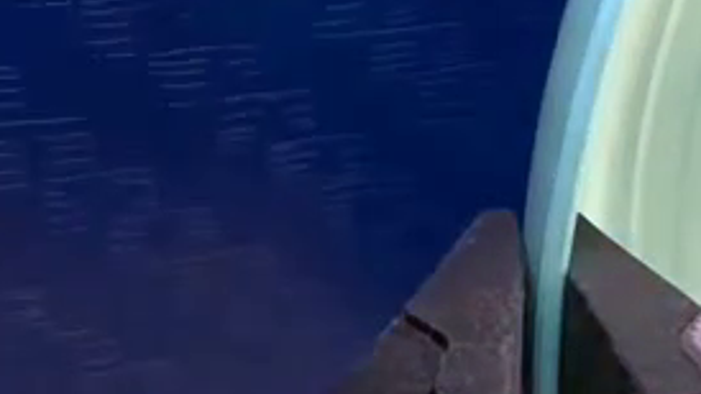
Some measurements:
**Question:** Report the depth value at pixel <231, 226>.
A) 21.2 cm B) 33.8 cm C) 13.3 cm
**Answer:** C

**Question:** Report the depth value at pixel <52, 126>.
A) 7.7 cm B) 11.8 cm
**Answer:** B

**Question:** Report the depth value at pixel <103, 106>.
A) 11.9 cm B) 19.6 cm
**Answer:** A

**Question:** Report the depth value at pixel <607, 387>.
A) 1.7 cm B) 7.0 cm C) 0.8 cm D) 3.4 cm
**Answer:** B

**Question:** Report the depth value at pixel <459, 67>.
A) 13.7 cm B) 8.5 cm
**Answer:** A

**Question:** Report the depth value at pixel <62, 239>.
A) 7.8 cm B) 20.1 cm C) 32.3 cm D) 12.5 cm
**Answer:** D

